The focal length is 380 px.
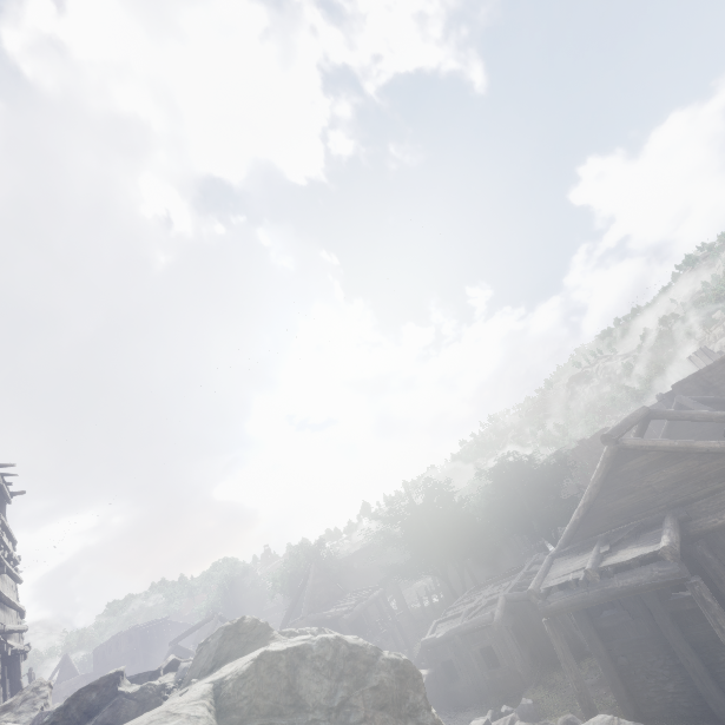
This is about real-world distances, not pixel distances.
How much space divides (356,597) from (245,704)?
2745cm

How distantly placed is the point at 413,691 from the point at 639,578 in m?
8.41

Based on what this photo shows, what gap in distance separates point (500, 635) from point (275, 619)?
40.0 metres

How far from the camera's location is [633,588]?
10539 millimetres

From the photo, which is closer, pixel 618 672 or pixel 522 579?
pixel 618 672

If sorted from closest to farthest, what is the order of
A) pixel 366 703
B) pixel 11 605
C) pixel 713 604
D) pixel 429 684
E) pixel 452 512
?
pixel 366 703 < pixel 713 604 < pixel 11 605 < pixel 429 684 < pixel 452 512

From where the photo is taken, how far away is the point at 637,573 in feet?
34.7

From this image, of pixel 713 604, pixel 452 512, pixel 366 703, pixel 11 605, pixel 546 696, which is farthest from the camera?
pixel 452 512

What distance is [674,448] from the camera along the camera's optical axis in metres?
11.6

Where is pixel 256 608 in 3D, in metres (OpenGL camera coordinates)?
(-15.92, -37.11, -55.69)

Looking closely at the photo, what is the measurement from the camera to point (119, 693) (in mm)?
5079

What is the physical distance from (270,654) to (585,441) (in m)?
75.7

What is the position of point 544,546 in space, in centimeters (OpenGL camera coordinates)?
(2093, -2146, -4345)

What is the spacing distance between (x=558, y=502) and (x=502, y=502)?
4375 millimetres

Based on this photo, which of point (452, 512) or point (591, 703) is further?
point (452, 512)

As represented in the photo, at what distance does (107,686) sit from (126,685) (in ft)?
1.63

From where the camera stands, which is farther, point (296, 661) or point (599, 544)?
point (599, 544)

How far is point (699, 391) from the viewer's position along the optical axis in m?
28.6

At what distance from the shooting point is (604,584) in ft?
36.5

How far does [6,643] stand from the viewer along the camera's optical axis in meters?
10.6

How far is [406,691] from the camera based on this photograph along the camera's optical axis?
565 cm

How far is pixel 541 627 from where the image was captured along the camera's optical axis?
18.8 m

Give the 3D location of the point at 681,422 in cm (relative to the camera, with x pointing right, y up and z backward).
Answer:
(1887, -366, -2243)
